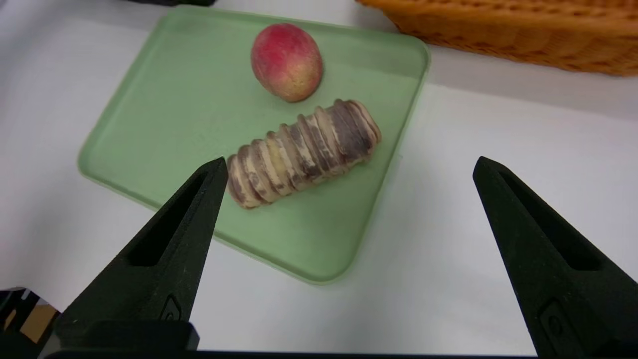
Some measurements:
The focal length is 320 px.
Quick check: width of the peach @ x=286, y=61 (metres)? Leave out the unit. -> 0.073
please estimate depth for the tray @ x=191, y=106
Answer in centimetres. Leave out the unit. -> 39.7
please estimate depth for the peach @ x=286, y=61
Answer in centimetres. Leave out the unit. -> 30.0
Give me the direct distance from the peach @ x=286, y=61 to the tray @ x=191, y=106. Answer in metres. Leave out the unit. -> 0.161
